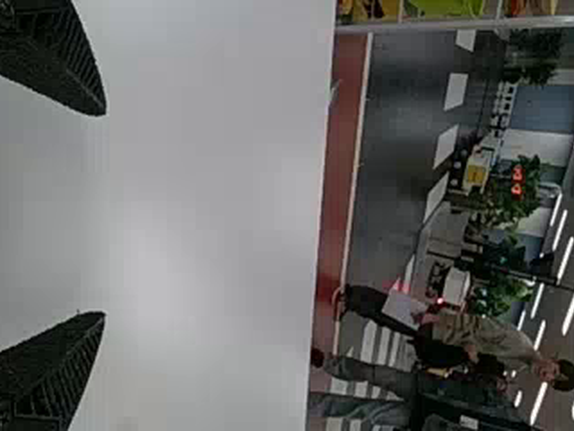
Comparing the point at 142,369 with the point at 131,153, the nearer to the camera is the point at 131,153.
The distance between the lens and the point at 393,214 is 4.521 meters.
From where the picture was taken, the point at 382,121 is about 3.527 meters away.
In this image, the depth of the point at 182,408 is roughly 0.414 meters.
